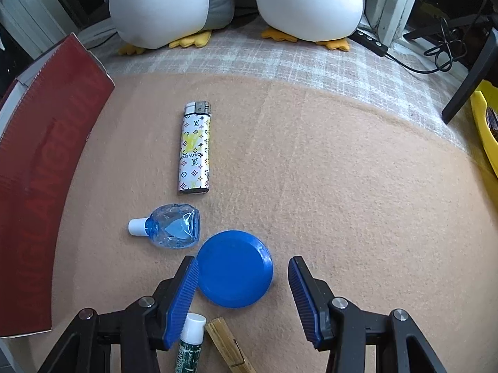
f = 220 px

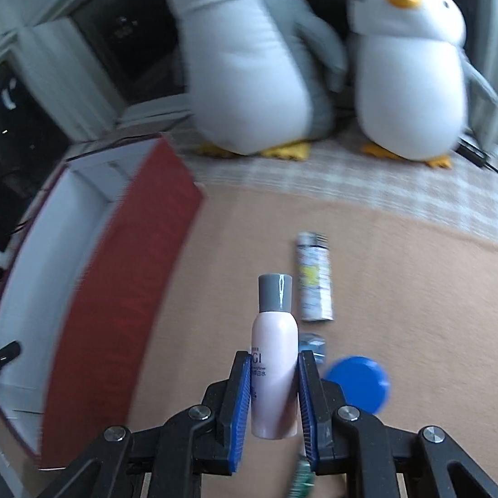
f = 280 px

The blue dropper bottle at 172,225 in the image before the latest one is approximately 3.0cm in width.
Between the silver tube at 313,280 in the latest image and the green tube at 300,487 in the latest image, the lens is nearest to the green tube.
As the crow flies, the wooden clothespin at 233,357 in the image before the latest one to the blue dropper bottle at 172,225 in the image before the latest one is 9.8cm.
